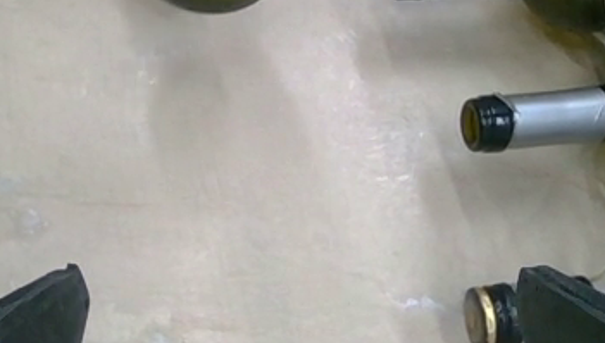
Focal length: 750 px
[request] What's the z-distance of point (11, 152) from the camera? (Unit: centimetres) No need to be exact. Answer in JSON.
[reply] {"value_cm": 38}
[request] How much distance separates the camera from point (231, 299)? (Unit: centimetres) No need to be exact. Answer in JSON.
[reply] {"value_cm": 37}
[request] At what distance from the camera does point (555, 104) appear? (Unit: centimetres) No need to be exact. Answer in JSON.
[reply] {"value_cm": 37}
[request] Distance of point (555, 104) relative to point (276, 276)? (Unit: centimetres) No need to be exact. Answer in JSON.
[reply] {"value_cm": 16}
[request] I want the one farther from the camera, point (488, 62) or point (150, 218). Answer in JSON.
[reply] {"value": "point (488, 62)"}
